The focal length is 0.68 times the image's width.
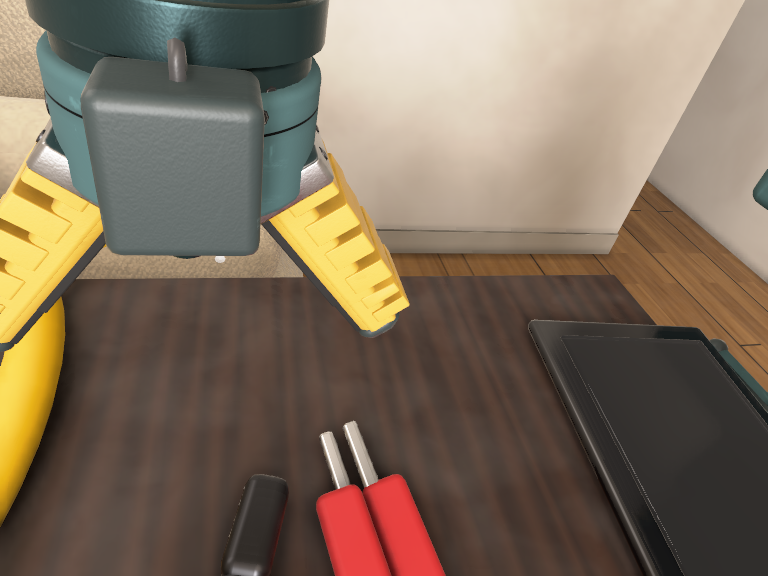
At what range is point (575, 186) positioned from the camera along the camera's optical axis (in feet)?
5.828

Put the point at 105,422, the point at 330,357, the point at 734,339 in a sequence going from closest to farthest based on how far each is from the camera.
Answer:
the point at 105,422 < the point at 330,357 < the point at 734,339

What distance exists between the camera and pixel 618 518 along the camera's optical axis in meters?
0.266

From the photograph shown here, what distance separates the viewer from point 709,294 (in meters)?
1.927

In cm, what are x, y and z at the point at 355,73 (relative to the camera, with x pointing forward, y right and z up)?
(136.4, -7.3, 55.3)

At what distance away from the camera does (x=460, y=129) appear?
5.048 ft

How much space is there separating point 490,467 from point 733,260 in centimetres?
233.2

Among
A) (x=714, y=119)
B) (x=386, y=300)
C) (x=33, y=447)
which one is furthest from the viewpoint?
(x=714, y=119)

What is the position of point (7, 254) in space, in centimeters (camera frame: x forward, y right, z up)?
(14.7, -10.5, 0.9)

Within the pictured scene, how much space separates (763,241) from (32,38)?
241.0 cm

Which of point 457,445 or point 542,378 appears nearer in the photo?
point 457,445

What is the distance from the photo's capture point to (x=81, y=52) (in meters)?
0.114

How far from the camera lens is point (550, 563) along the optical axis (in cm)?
24.7

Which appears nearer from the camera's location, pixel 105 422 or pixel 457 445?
pixel 105 422

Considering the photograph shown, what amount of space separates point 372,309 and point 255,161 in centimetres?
9.8

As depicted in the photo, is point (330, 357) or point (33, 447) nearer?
point (33, 447)

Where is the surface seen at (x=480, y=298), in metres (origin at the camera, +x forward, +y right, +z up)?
(0.392, 0.071, -0.008)

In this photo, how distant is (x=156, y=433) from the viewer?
0.262 meters

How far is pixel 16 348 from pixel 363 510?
0.604ft

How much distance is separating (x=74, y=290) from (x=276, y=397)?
0.486 ft

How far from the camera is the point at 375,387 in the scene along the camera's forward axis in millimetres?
309

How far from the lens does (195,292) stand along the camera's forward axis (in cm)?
34.3

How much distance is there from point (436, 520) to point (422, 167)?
1.424 metres
